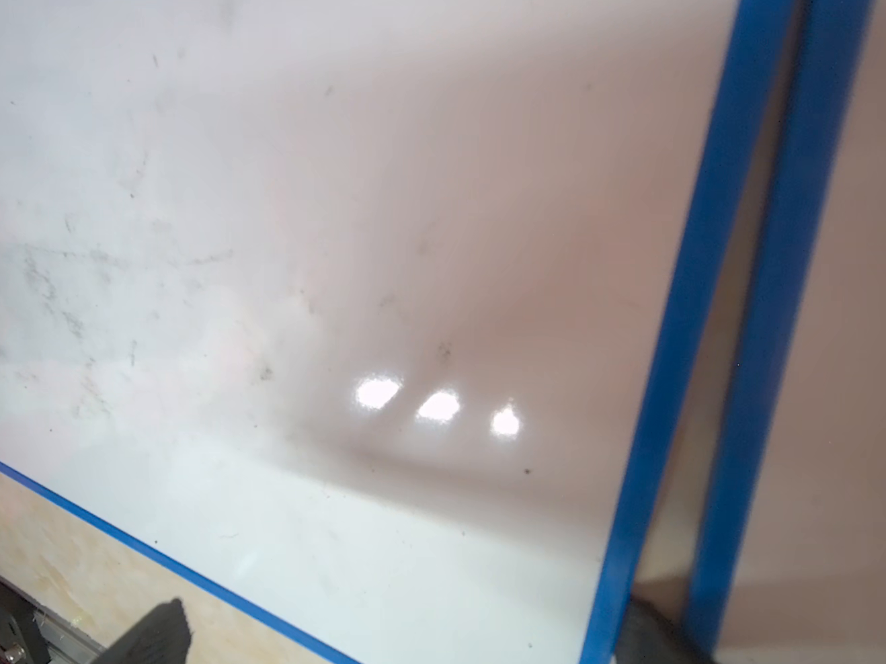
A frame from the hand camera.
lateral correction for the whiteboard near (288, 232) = 23 millimetres left
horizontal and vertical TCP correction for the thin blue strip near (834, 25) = 52 millimetres right and 99 millimetres up
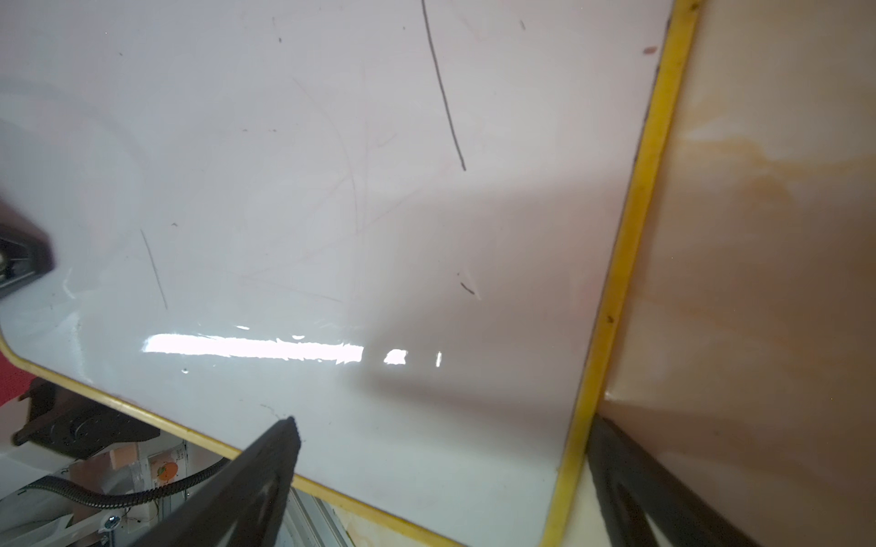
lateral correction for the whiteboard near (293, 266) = 60 millimetres left
